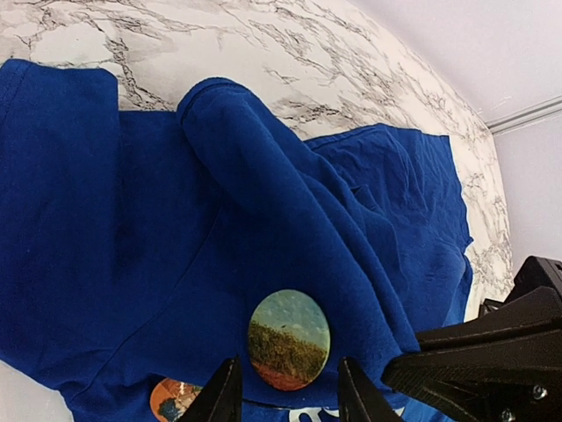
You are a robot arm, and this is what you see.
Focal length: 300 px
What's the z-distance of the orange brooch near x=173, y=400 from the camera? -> Close to 5.1 inches.
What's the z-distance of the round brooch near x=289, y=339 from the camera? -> Close to 4.4 inches.
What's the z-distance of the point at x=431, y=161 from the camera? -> Close to 13.8 inches.
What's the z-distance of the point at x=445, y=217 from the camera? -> Close to 13.7 inches.
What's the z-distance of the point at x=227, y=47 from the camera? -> Close to 8.4 inches.
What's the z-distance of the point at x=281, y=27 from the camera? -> Close to 10.0 inches.
